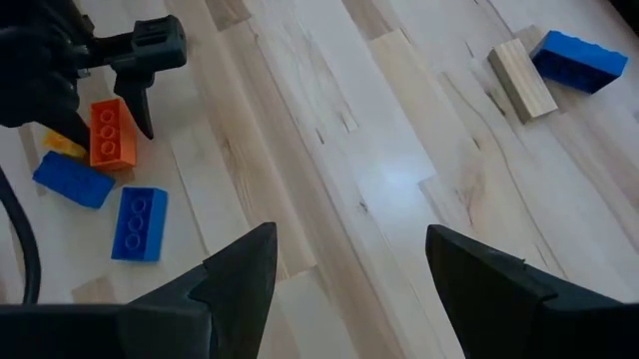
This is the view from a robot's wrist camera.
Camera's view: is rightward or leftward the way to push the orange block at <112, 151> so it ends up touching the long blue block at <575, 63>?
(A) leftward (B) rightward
(B)
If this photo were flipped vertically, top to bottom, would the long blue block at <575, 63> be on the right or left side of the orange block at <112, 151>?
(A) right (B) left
(A)
